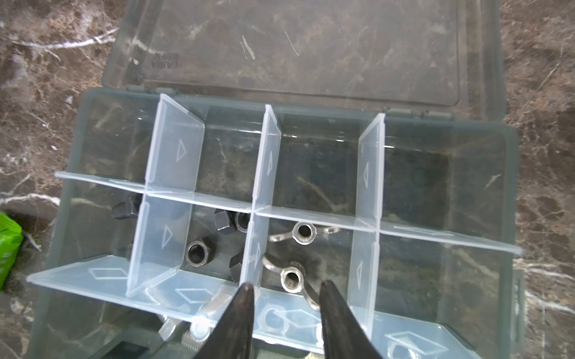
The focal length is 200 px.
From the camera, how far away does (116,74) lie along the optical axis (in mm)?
210

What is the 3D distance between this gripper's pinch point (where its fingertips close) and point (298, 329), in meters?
0.045

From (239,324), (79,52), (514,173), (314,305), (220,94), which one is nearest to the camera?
(239,324)

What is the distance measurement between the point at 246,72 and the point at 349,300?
205 millimetres

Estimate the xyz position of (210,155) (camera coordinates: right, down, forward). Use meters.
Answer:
(-0.071, -0.019, 0.188)

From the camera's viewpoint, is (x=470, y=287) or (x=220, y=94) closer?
(x=470, y=287)

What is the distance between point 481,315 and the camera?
122 mm

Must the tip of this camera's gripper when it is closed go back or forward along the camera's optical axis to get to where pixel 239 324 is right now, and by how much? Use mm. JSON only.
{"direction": "back", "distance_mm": 26}

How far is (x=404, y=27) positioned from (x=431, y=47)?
2.9 cm

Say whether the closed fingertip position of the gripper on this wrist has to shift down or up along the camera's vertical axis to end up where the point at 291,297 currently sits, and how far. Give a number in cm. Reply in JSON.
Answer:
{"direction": "down", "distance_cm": 3.9}

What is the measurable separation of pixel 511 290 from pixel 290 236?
0.136 meters

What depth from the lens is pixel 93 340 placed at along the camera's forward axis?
0.188 metres

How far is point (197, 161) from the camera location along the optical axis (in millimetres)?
184

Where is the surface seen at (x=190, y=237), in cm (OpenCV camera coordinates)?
(-8.7, 5.0, 18.2)

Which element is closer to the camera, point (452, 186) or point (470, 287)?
point (470, 287)

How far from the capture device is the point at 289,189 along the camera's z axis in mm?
175

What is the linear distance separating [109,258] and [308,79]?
231 mm

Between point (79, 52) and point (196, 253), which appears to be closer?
point (196, 253)

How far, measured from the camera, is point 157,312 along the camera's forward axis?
0.395ft

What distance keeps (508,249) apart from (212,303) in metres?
0.172

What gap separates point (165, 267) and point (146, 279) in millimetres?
19

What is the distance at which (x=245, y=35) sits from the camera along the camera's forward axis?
0.196 metres

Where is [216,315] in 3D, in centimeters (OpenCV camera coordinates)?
(-4.3, 7.8, 12.2)

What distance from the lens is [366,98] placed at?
0.176 m

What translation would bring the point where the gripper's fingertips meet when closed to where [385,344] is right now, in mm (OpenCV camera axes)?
(59, 42, 25)

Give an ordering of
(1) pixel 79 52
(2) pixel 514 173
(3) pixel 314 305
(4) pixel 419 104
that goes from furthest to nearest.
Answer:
(1) pixel 79 52 → (4) pixel 419 104 → (3) pixel 314 305 → (2) pixel 514 173

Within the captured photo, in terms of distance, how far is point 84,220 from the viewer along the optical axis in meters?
0.161
